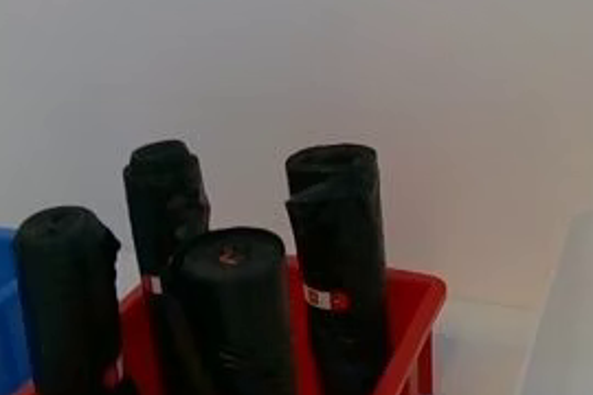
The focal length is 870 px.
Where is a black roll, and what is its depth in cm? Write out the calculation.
Location: (334, 185)
Edge pixels: (305, 289), (384, 283)
Size in the image = sqrt((384 - 305)^2 + (289 - 283)^2) = 79 px
True size: about 4.1 cm
Distance from the camera = focal length * true size / size in the image = 870 * 4.1 / 79 = 45.2 cm
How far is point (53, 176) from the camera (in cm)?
68.7
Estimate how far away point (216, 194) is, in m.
0.65
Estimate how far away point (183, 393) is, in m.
0.49
